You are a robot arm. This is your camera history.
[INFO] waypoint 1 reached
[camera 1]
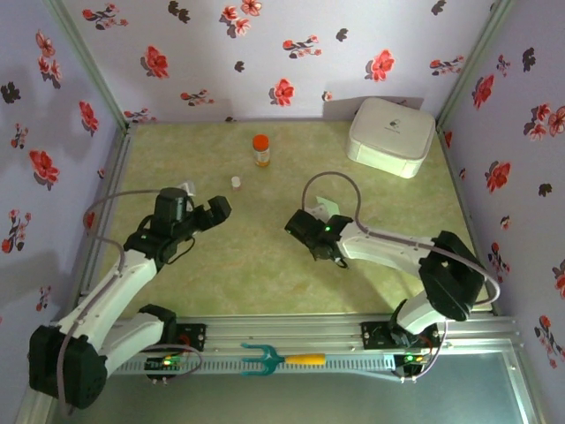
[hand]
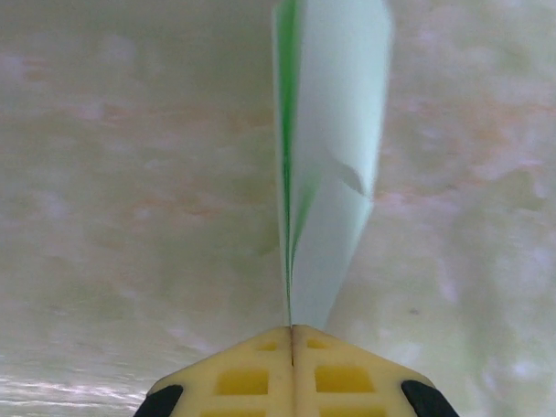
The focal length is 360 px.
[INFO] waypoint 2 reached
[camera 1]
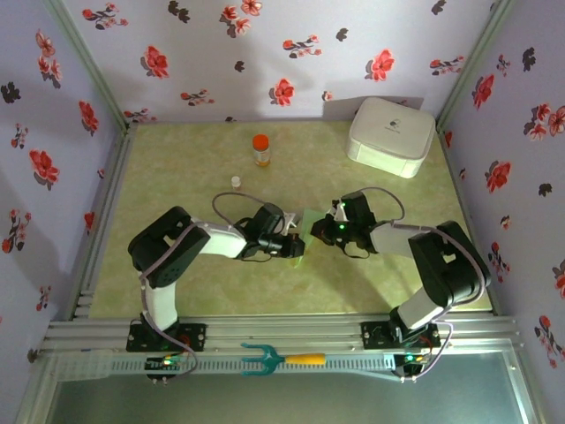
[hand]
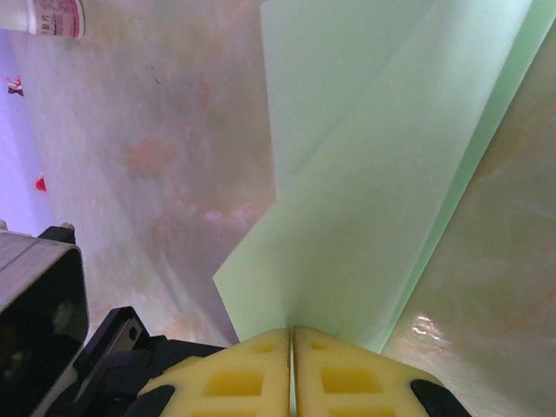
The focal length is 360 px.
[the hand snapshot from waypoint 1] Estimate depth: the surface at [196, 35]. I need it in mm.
154

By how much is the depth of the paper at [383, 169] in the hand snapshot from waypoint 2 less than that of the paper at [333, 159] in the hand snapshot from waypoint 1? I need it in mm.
85

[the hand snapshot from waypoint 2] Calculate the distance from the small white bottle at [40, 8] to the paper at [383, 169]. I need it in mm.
272

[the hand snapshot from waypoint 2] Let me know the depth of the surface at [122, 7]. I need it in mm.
203

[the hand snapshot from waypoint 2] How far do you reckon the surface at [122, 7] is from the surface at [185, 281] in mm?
162

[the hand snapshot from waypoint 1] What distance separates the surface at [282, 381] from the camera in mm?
65

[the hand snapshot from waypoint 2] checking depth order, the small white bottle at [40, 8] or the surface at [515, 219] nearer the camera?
surface at [515, 219]

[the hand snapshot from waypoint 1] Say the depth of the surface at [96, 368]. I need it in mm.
140

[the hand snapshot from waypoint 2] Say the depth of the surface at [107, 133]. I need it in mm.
271

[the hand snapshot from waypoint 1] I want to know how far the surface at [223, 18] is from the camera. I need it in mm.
158

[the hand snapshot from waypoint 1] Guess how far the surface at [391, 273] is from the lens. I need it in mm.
185

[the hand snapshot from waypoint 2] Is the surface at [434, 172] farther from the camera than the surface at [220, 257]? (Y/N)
N

